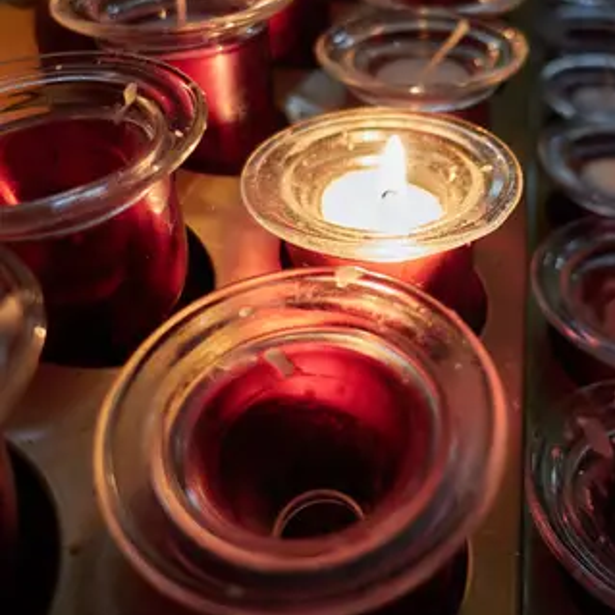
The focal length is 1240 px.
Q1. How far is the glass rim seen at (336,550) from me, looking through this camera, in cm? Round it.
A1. 22 cm

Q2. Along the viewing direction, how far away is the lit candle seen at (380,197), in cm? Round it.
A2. 33 cm

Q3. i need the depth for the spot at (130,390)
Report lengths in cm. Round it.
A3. 25 cm

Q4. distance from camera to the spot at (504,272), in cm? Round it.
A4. 36 cm

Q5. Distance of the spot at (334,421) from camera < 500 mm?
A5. yes

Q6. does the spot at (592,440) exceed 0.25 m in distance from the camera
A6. yes

